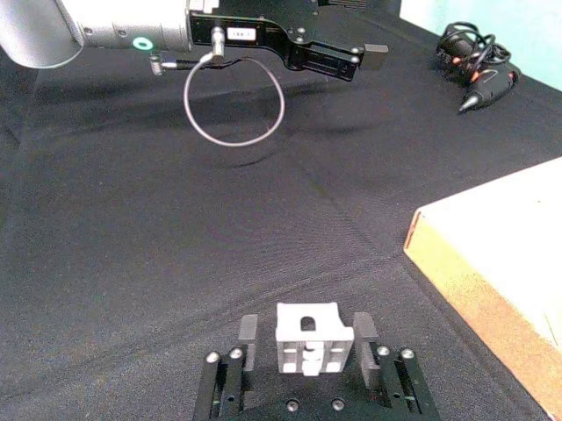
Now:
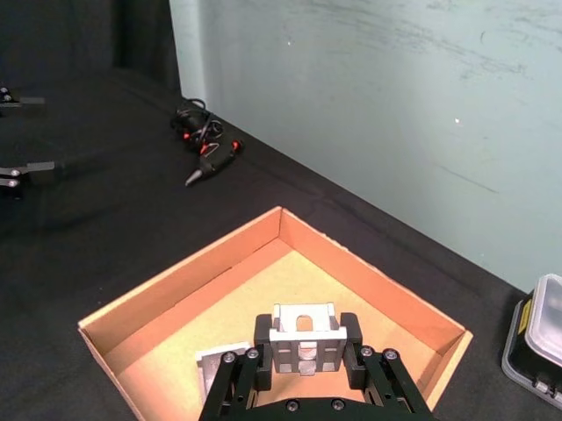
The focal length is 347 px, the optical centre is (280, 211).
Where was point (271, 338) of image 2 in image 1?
on the gripper
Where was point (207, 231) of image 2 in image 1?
[495, 159]
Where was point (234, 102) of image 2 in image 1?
hidden
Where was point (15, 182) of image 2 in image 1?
[356, 59]
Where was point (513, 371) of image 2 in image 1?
out of view
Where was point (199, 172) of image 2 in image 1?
[475, 98]
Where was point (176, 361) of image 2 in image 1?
[501, 280]
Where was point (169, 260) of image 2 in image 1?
[460, 180]
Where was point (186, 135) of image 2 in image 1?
[456, 59]
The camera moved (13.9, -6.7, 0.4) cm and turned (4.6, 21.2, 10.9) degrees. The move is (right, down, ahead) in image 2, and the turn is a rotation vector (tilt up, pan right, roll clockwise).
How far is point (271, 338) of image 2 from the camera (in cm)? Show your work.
In image 1: it moves with the camera, so can't triangulate
Depth by eye ≈ 14.6 cm
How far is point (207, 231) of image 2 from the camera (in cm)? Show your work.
In image 1: (495, 159)
Lens distortion: small
With the camera's turn undone = (495, 159) rotated by (-4.6, -21.2, -10.9) degrees = (335, 169)
Shift in x = 335 - 207 = 128 px
Pixels from centre = 335 - 280 = 55 px
Depth = (focal length · move right - pixels from centre · move ahead) / shift = (347 · 13.9 - 55 · 0.4) / 128 = (4823.3 - 22) / 128 = 4801.3 / 128 = 37.5 cm
